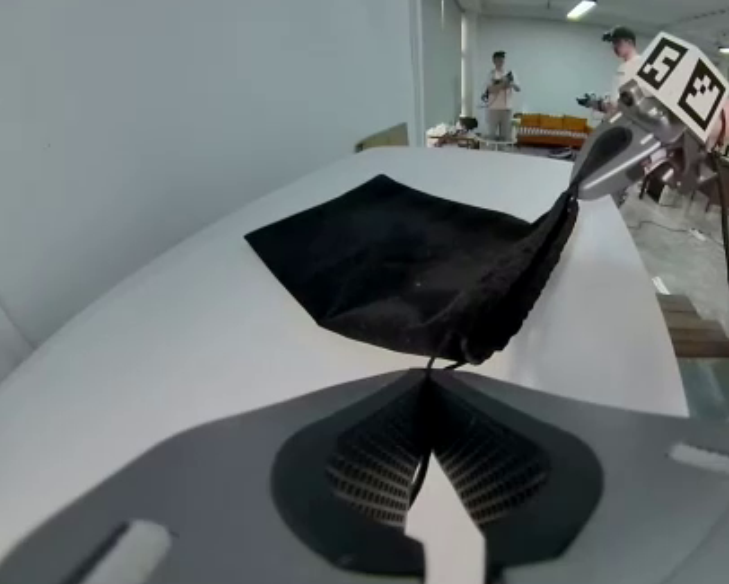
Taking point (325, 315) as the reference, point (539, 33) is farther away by 250.2 centimeters.
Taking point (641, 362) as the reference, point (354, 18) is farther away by 57.1 centimeters.
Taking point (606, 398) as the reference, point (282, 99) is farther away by 47.0 centimeters.
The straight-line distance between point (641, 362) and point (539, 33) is 598.7 centimeters.
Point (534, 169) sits 43.9 centimeters from the camera.
